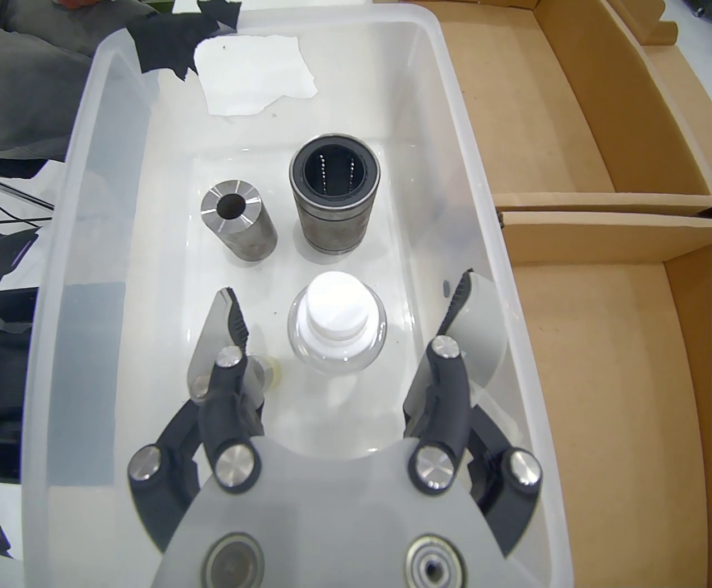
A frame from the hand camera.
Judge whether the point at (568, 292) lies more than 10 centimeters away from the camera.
Yes.
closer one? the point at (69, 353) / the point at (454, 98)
The point at (69, 353).
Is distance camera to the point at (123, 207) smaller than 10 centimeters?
No.
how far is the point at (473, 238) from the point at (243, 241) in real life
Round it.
14 centimeters.
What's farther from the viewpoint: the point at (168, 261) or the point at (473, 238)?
The point at (168, 261).
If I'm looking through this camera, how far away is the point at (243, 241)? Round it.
17 centimeters.
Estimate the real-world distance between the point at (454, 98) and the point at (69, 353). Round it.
22 centimeters.
